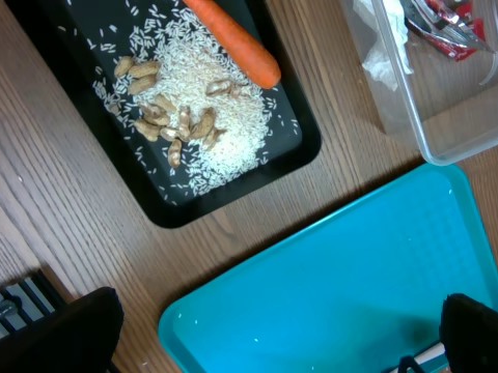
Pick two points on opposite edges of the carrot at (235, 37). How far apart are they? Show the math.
Physical span ≈ 2.4 cm
Opposite edges: (225, 48), (244, 29)
Span in the image = sqrt((244 - 225)^2 + (48 - 29)^2) = 27 px
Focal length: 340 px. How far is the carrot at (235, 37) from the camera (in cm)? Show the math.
Depth = focal length * physical span / span in the image = 340 * 2.4 / 27 = 30.2 cm
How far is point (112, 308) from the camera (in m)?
0.092
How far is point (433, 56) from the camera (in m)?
0.366
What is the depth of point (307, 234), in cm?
39.8
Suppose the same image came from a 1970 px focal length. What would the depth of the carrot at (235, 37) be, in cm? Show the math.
Depth = focal length * physical span / span in the image = 1970 * 2.4 / 27 = 175.1 cm
